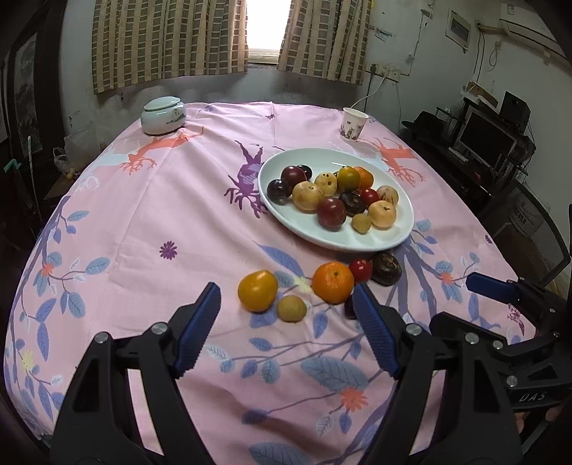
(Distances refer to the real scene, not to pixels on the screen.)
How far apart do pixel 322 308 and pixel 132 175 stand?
40.8 cm

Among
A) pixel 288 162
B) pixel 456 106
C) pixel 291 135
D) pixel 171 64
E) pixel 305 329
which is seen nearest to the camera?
pixel 305 329

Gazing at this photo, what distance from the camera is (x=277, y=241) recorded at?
278mm

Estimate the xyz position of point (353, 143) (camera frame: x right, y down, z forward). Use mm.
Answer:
(181, -223, 539)

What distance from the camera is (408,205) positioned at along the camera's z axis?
0.330 metres

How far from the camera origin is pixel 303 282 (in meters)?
0.236

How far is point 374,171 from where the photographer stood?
15.67 inches

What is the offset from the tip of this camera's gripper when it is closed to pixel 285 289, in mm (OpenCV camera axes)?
(0, 33, 102)

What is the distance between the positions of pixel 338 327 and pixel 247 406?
0.121 meters

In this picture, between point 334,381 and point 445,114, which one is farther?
point 445,114

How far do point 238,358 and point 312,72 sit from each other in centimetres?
115.0

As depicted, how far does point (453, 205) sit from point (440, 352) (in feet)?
1.533

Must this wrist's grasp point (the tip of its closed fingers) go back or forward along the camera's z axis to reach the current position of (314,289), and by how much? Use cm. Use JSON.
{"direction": "forward", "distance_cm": 9.4}

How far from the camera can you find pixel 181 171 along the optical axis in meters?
0.366

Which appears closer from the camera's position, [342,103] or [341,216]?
[341,216]

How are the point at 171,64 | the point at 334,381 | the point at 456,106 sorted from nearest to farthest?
the point at 334,381 < the point at 171,64 < the point at 456,106

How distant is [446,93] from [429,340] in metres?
1.749

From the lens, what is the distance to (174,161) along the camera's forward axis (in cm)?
39.0

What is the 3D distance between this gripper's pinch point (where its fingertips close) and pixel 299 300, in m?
0.085

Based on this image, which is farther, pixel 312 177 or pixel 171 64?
pixel 171 64

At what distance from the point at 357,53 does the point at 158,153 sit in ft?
3.493

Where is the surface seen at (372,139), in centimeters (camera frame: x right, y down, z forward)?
(25.3, -25.6, 57.3)

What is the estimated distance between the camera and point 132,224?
26.4 cm

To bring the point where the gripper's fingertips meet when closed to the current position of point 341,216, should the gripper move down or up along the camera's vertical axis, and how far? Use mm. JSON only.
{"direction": "up", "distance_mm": 48}

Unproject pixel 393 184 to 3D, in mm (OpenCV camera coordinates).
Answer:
(202, -80, 371)

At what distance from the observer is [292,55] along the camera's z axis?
2.776ft

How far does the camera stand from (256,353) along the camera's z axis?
180mm
